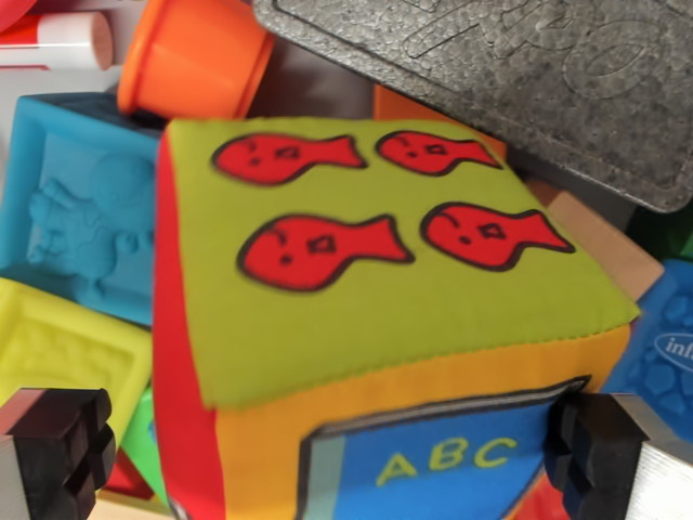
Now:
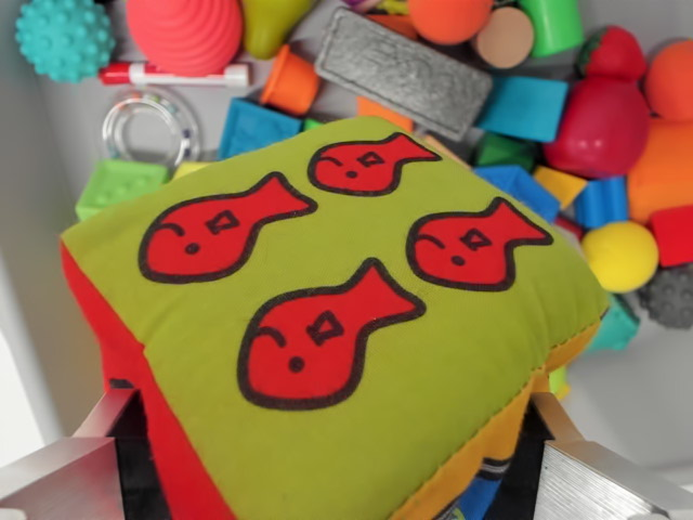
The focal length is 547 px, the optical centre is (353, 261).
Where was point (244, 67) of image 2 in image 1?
[87, 21]
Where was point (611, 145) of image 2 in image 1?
out of view
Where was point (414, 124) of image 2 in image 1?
[506, 152]
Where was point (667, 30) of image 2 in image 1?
out of view
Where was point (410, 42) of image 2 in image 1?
out of view
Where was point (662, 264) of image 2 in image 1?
out of view
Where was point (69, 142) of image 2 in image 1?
out of view
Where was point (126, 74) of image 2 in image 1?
out of view
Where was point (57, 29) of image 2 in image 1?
out of view
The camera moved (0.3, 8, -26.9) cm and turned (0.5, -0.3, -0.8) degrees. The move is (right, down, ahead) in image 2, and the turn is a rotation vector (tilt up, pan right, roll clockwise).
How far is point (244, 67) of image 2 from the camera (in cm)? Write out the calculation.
Match in image 1: (87, 21)
Lens distortion: small
Corrected for the turn = (87, 21) rotated by (-0.5, 0.3, 0.8) degrees = (95, 24)
Disparity in x = 95 - 244 = -149 px
Pixels from centre = 95 - 353 = -258 px
Depth = (focal length · move right - pixels from centre · move ahead) / disparity = (547 · 0.3 - (-258) · (-26.9)) / (-149) = (164.1 - 6940.2) / (-149) = -6776.1 / (-149) = 45.5 cm
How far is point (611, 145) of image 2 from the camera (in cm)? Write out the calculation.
Match in image 1: out of view, so can't triangulate
Estimated depth ≈ 41.5 cm
